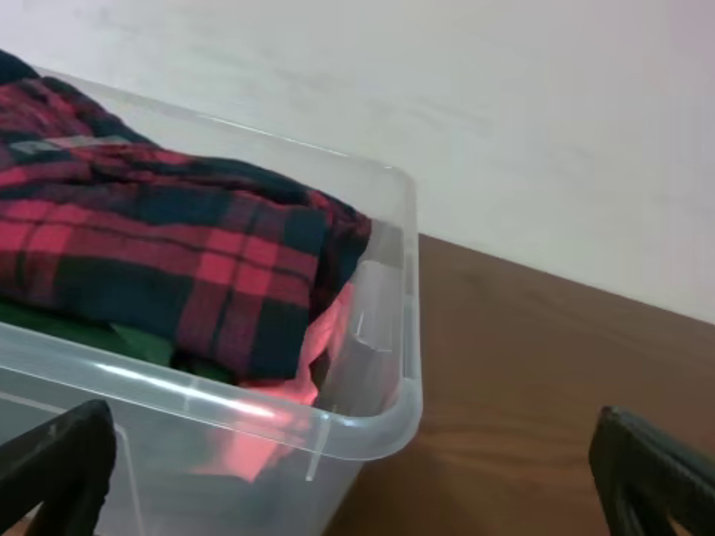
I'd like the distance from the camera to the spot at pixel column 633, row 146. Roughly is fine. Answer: 0.55 m, roughly.
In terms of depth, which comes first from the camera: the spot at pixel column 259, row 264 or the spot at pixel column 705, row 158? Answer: The spot at pixel column 259, row 264 is in front.
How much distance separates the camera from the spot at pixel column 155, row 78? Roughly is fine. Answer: It's roughly 0.60 m from the lens.
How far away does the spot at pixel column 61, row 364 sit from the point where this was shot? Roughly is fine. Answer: Looks like 0.15 m.
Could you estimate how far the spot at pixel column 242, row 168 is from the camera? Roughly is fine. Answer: About 0.29 m from the camera.
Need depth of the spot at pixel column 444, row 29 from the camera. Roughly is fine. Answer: Looks like 0.53 m.
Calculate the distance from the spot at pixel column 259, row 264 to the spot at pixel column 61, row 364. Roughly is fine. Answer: Just about 0.08 m.
